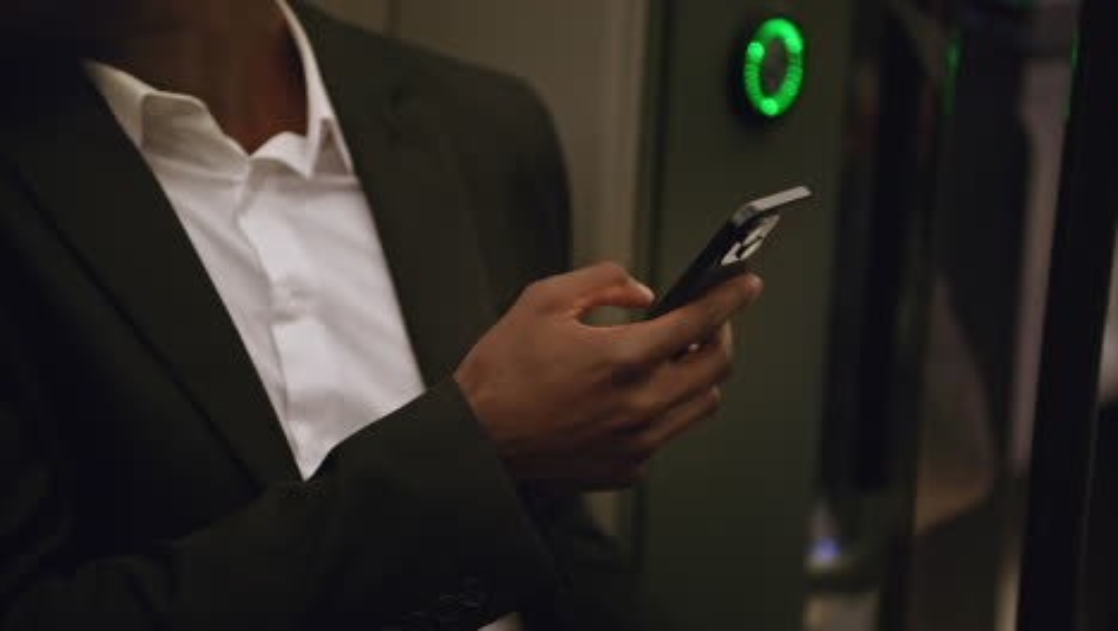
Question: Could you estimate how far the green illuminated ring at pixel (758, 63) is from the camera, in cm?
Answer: 84.8

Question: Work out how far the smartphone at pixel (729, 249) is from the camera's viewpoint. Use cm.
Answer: 69.0

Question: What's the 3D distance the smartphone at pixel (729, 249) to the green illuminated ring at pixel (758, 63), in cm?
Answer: 19.6

